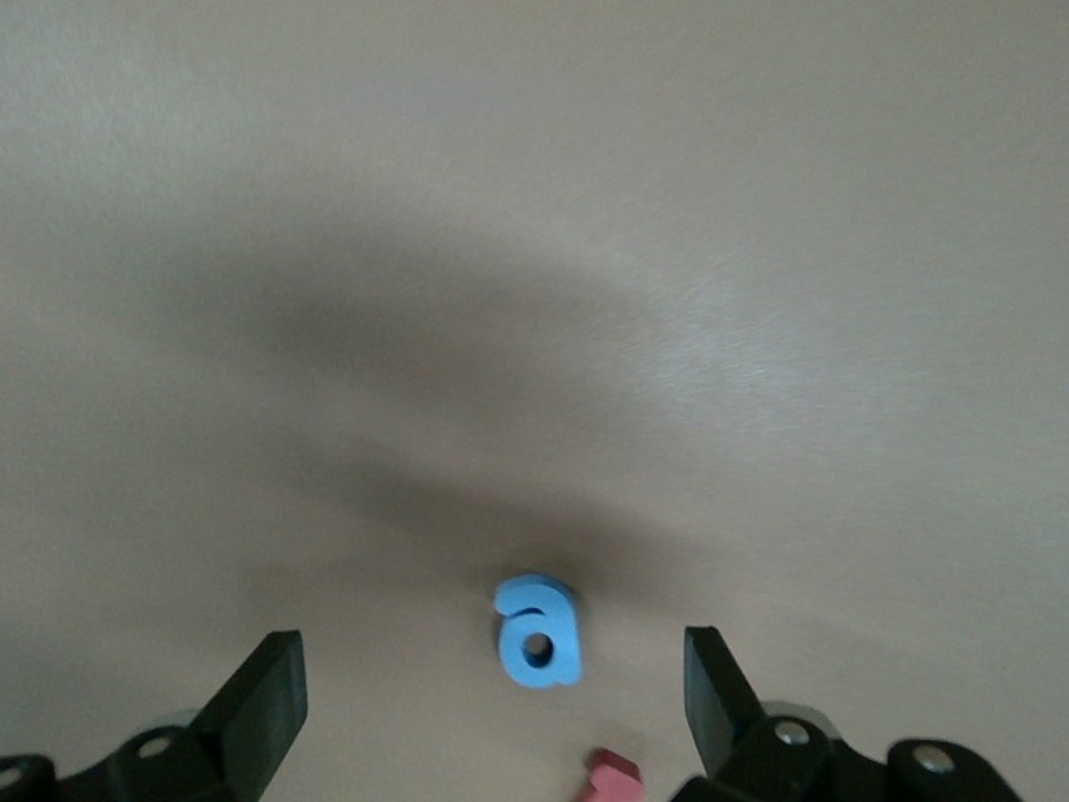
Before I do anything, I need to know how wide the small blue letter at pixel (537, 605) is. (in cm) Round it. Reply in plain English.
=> 2 centimetres or so.
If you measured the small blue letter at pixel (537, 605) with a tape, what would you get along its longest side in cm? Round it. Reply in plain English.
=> My estimate is 4 centimetres.
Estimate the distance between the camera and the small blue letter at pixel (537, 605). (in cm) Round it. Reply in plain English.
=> I'd estimate 19 centimetres.
